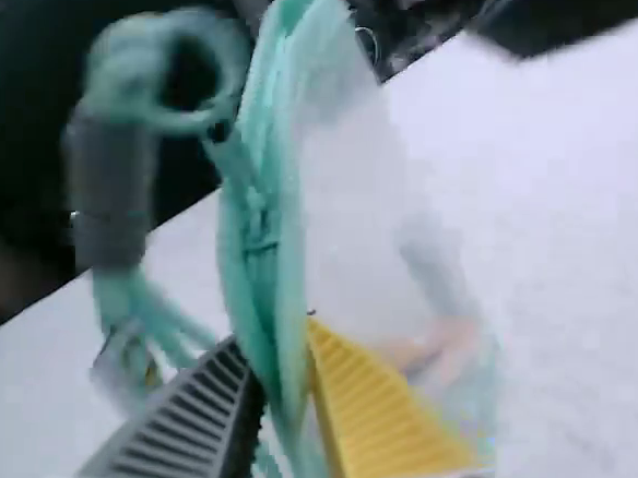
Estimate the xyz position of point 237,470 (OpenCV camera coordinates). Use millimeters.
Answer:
(-15, 44, 93)

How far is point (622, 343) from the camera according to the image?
0.27 metres

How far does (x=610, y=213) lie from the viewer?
0.34 m

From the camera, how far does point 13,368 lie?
1.520 ft

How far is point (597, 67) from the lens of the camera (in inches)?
18.64

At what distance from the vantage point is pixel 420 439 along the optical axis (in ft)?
0.30

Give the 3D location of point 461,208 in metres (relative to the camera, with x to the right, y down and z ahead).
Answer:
(0.115, -0.024, 0.399)

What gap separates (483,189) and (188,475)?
368 mm

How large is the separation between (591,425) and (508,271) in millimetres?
115

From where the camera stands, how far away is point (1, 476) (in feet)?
1.22

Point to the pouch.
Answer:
[353,202]

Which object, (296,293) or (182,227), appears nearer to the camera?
(296,293)

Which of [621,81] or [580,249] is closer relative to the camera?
[580,249]

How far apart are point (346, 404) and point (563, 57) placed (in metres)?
0.52

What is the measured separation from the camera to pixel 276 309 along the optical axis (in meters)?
0.11

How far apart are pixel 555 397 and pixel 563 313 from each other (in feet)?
0.19

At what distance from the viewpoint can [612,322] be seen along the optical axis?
0.28 m

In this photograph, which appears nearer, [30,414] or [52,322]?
[30,414]
